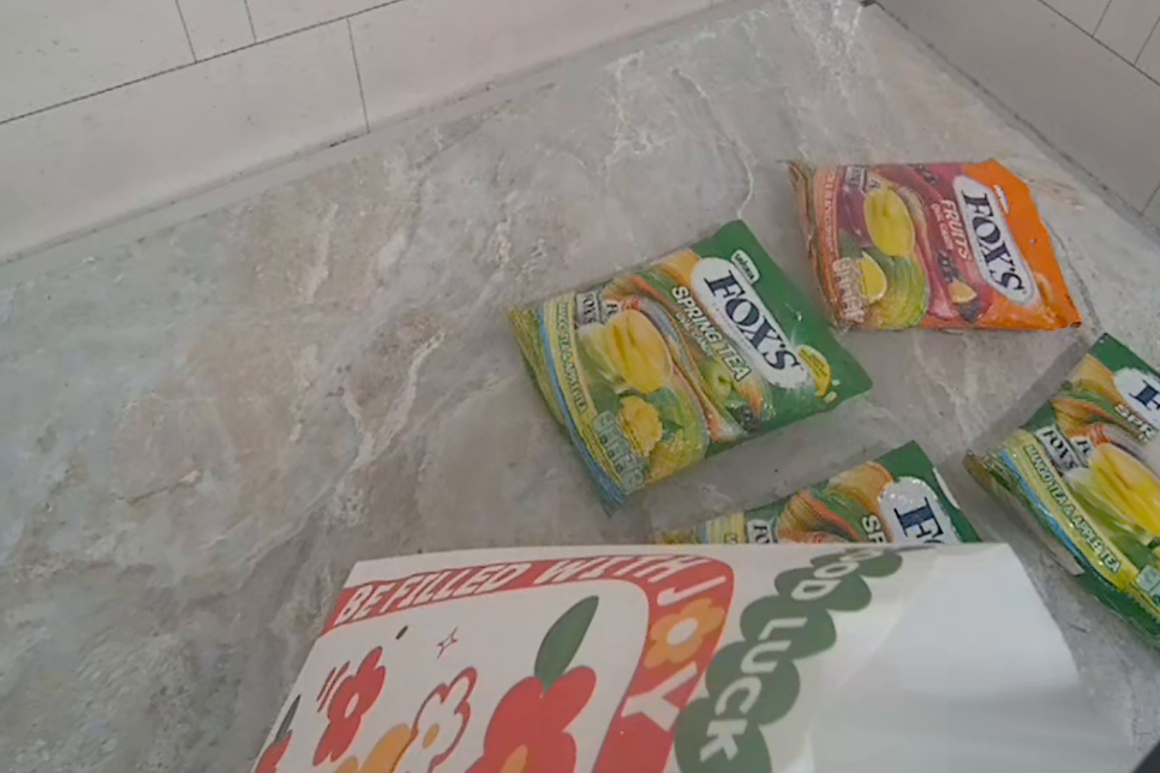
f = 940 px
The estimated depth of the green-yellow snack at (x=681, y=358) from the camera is 511 millimeters.
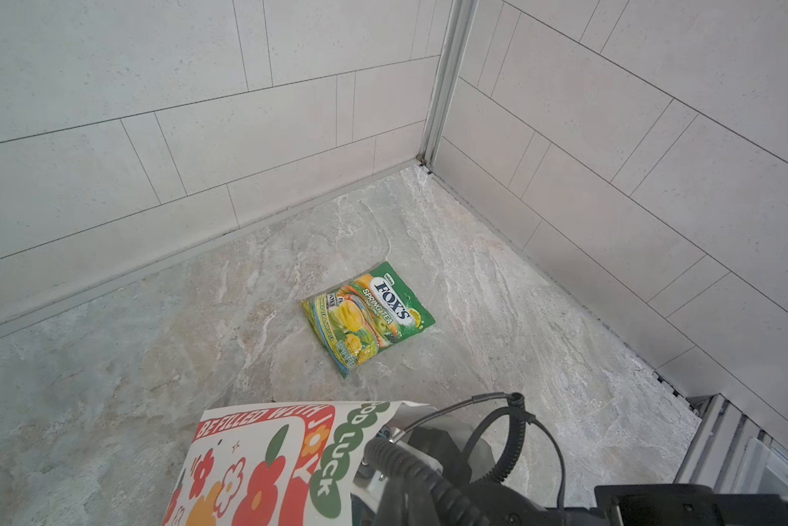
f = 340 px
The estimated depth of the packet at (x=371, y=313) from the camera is 509 millimeters.
